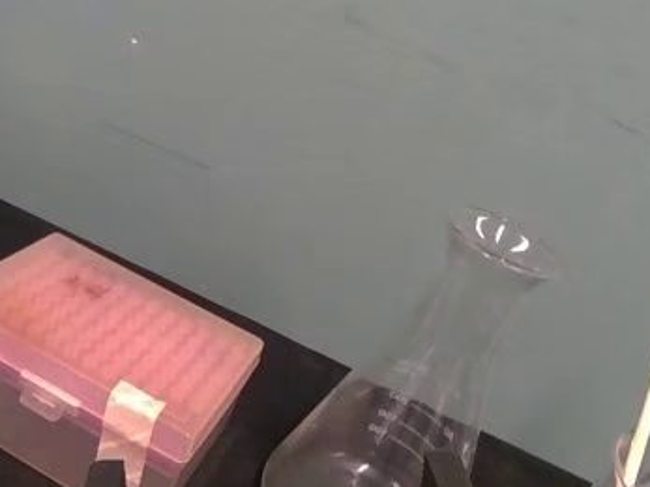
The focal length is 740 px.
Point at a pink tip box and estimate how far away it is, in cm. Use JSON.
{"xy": [57, 330], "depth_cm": 29.5}
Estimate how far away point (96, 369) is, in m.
0.28
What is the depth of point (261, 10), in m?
0.64
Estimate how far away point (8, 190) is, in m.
0.79
